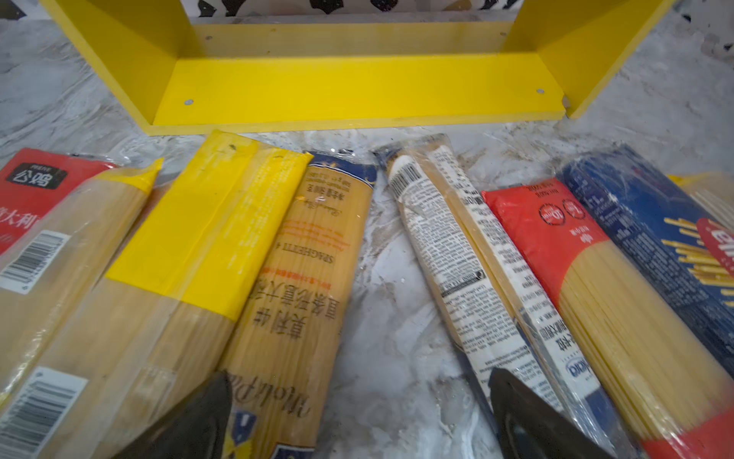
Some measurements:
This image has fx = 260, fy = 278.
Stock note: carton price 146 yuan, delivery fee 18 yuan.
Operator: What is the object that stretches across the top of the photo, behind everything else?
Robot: It is a bright yellow, open-fronted frame that looks like a shelf or rack.
Operator: Can you tell me which is farther away, the surface at (414, 180) or the floor packs at (293, 278)?
Robot: the surface at (414, 180)
Operator: What's the distance between the surface at (301, 171) and the floor packs at (293, 278)? A rough figure will do.
Robot: 0.09 m
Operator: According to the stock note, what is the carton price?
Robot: The carton price is 146 yuan.
Operator: Between the surface at (301, 171) and the surface at (296, 388), which is at greater depth?
Robot: the surface at (301, 171)
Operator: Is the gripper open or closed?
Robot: It is open.
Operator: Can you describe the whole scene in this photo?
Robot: Several packs of dried spaghetti lie on a grey marble-patterned surface, in groups on the left and right with a gap between them. A bright yellow frame stands behind them, and two dark gripper fingers reach in from the bottom edge.
